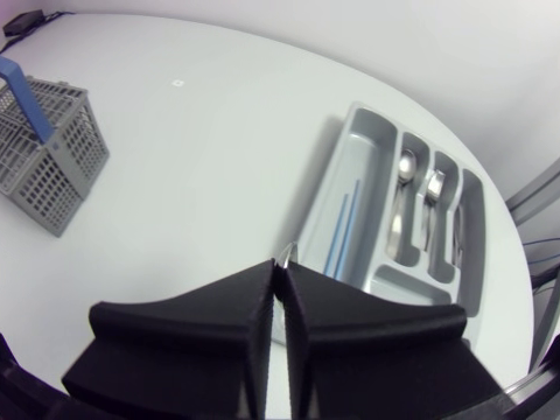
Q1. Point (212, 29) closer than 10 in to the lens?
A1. No.

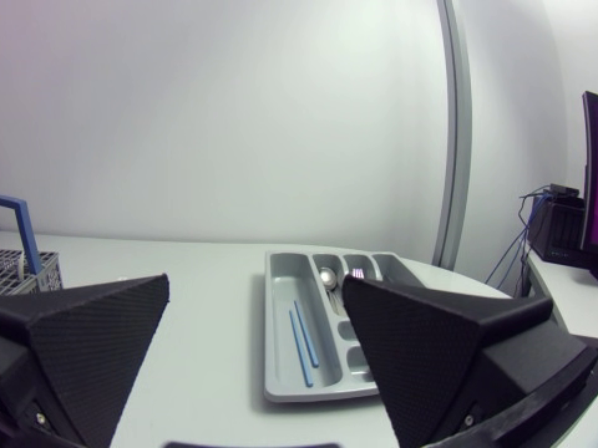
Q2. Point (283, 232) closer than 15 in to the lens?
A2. No.

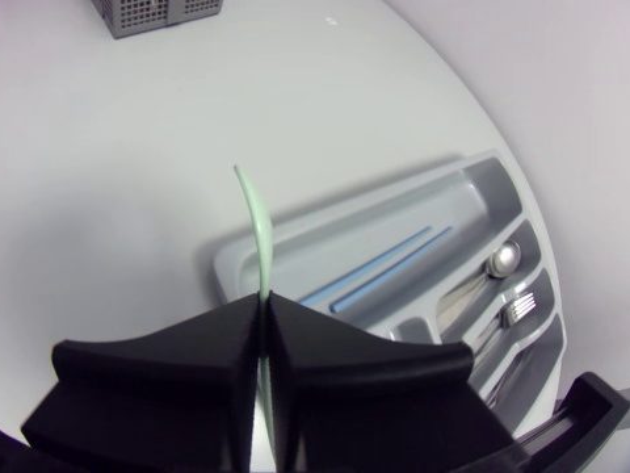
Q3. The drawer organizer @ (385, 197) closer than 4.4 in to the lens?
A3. No.

